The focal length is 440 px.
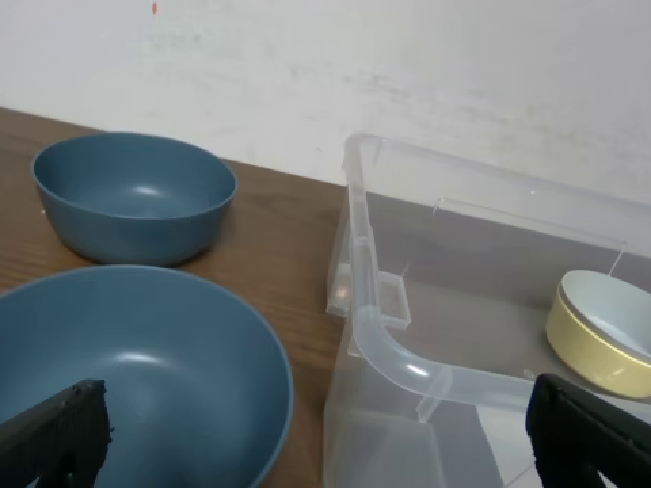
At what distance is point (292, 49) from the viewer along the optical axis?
0.52m

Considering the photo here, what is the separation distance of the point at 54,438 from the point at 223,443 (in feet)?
0.61

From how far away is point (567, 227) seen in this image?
0.41 meters

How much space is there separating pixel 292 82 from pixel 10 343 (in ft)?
1.36

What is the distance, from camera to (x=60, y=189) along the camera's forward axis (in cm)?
37.5

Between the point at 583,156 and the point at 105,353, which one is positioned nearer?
the point at 105,353

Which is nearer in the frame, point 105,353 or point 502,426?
point 502,426

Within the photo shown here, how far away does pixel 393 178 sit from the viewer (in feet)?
1.27

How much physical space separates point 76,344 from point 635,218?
460 mm

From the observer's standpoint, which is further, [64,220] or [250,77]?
[250,77]

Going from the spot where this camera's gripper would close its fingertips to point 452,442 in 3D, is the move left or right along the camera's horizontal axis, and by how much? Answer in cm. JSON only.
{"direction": "right", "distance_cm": 5.3}

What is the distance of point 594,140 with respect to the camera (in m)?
0.57

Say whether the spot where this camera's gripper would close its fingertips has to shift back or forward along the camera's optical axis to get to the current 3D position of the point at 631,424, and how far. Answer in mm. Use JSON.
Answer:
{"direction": "back", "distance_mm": 24}

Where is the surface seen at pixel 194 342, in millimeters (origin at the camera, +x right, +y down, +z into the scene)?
(-84, 63, 279)

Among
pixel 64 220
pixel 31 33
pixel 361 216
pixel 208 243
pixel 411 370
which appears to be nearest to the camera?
pixel 411 370

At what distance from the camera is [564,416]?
0.271 feet

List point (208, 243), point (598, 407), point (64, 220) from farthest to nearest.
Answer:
point (208, 243) > point (64, 220) > point (598, 407)

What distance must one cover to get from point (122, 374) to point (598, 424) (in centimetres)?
26.5

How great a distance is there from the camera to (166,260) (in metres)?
0.36

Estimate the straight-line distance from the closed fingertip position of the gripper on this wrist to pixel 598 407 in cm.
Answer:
5.5

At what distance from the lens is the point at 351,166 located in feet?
0.97

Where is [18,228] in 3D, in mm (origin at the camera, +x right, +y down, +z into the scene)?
(-265, -14, 367)

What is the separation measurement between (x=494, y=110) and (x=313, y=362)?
40.3 cm

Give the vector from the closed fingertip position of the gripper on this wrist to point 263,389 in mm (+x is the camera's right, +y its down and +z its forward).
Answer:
(-30, 48, 150)

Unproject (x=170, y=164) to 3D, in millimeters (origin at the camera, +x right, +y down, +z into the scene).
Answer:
(-157, -80, 439)

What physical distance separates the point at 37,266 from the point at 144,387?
0.498 feet

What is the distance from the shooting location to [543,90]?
0.54 metres
